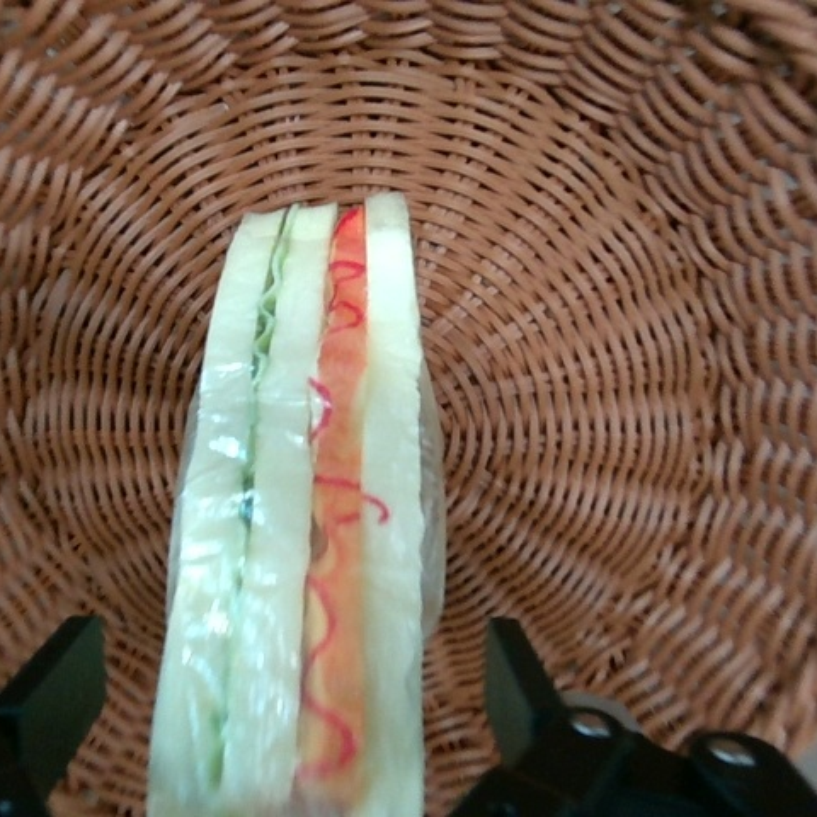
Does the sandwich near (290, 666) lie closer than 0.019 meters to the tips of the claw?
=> No
